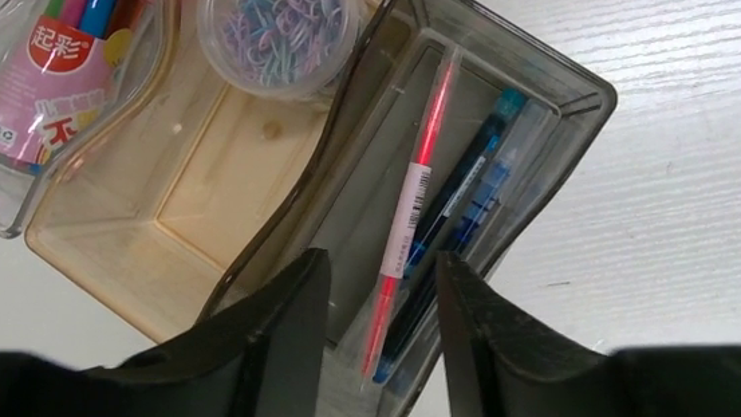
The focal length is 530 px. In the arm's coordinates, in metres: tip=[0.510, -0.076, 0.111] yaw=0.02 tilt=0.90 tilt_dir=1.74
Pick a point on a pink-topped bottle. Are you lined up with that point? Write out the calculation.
Pink-topped bottle: pixel (70, 22)
Going straight down, the gripper lands at: (421, 240)
Error right in the image: about -0.139 m
Error up in the image: about 0.091 m
Image right, in the arm's axes = (cos(yaw), sin(yaw)) = (cos(0.02), sin(0.02)) = (1.000, 0.020)
Image up, in the arm's axes = (-sin(yaw), cos(yaw)) = (-0.020, 1.000)
Move = error right * image right + error up * image up = -0.139 * (1.000, 0.020) + 0.091 * (-0.020, 1.000) = (-0.141, 0.088) m
Goal = tip + move = (0.510, -0.076) + (-0.141, 0.088) = (0.369, 0.012) m
Length of the move = sqrt((-0.141)^2 + 0.088^2) = 0.166 m
Lined up (within 0.02 m)? 0.166 >= 0.02, so no
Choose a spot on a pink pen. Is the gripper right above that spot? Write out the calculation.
Pink pen: pixel (418, 183)
Going straight down, the gripper lands at: (421, 240)
Error right in the image: about 0.000 m
Error up in the image: about 0.024 m
Image right, in the arm's axes = (cos(yaw), sin(yaw)) = (cos(0.02), sin(0.02)) = (1.000, 0.020)
Image up, in the arm's axes = (-sin(yaw), cos(yaw)) = (-0.020, 1.000)
Move = error right * image right + error up * image up = 0.000 * (1.000, 0.020) + 0.024 * (-0.020, 1.000) = (0.000, 0.024) m
Goal = tip + move = (0.510, -0.076) + (0.000, 0.024) = (0.510, -0.052) m
Length of the move = sqrt(0.000^2 + 0.024^2) = 0.024 m
Lined up (within 0.02 m)? 0.024 >= 0.02, so no
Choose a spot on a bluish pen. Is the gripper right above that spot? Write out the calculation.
Bluish pen: pixel (489, 191)
Going straight down, the gripper lands at: (421, 240)
Error right in the image: about 0.029 m
Error up in the image: about 0.020 m
Image right, in the arm's axes = (cos(yaw), sin(yaw)) = (cos(0.02), sin(0.02)) = (1.000, 0.020)
Image up, in the arm's axes = (-sin(yaw), cos(yaw)) = (-0.020, 1.000)
Move = error right * image right + error up * image up = 0.029 * (1.000, 0.020) + 0.020 * (-0.020, 1.000) = (0.029, 0.021) m
Goal = tip + move = (0.510, -0.076) + (0.029, 0.021) = (0.539, -0.055) m
Length of the move = sqrt(0.029^2 + 0.021^2) = 0.036 m
Lined up (within 0.02 m)? 0.036 >= 0.02, so no
